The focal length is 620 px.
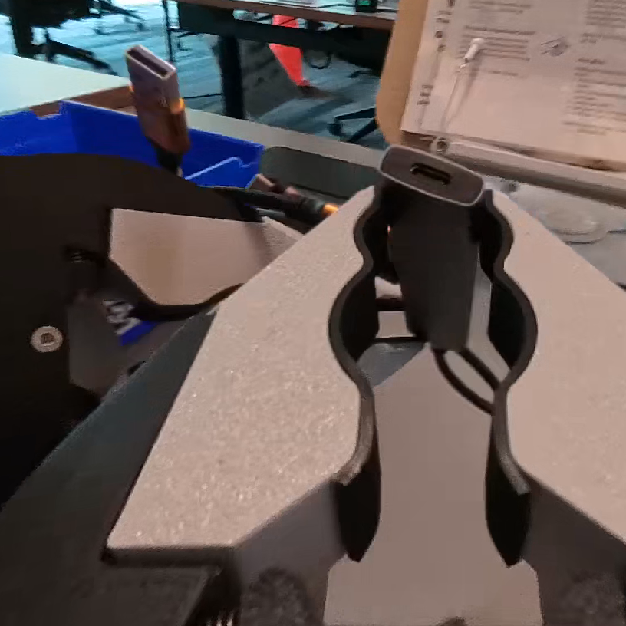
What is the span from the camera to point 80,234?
0.527ft

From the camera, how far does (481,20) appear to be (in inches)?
18.48

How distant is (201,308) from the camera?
174mm

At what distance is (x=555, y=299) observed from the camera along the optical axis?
91 millimetres

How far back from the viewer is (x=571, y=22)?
1.428 feet

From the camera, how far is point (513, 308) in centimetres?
9.5

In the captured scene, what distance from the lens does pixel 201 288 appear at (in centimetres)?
17.3
